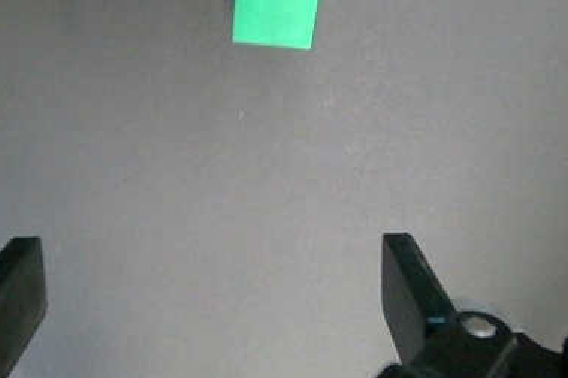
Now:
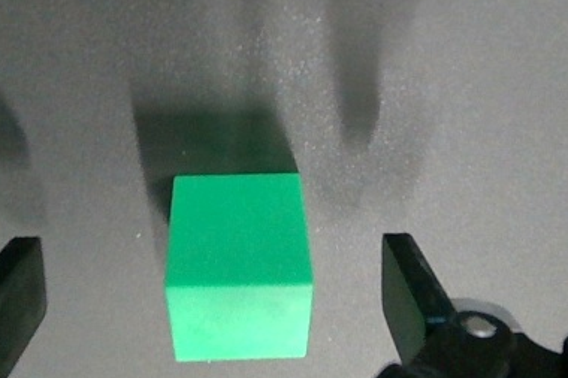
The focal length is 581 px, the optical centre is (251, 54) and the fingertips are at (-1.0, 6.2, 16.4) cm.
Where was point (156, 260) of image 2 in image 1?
[224, 3]
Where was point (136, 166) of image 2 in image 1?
out of view
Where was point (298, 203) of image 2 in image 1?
out of view
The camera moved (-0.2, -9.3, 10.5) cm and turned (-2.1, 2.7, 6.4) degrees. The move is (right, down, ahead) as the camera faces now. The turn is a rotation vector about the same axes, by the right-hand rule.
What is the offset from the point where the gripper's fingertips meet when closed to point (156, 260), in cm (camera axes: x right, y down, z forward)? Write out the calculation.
In image 1: (224, 3)
Lens distortion: small
With the camera's turn undone = (224, 3) rotated by (2.1, -2.7, -6.4) degrees = (190, -14)
Shift in y = -14 - 260 = -274 px
Pixels from centre = -14 - 54 = -68 px
Depth = (focal length * move down - pixels from centre * move ahead) / shift = (581 * (-9.3) - (-68) * 10.5) / (-274) = (-5403.3 - (-714)) / (-274) = -4689.3 / (-274) = 17.1 cm
Right of the camera = (x - centre x) * depth / focal length = (156 - 251) * 17.1 / 581 = -2.8 cm
Down from the camera = (y - centre y) * depth / focal length = (260 - 54) * 17.1 / 581 = 6.1 cm
From the fingertips = (right, down, depth) - fingertips = (-2.8, 6.1, 17.1) - (-1.0, 6.2, 16.4) = (-1.8, -0.1, 0.7) cm
Between the fingers? maybe
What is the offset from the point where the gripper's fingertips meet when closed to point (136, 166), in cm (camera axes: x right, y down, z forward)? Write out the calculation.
In image 1: out of view, so can't triangulate
Estimated depth ≈ 15.1 cm
Right of the camera = (x - centre x) * depth / focal length = (136 - 251) * 15.1 / 581 = -3.0 cm
Down from the camera = (y - centre y) * depth / focal length = (166 - 54) * 15.1 / 581 = 2.9 cm
From the fingertips = (right, down, depth) - fingertips = (-3.0, 2.9, 15.1) - (-1.0, 6.2, 16.4) = (-2.0, -3.3, -1.3) cm
Between the fingers? no
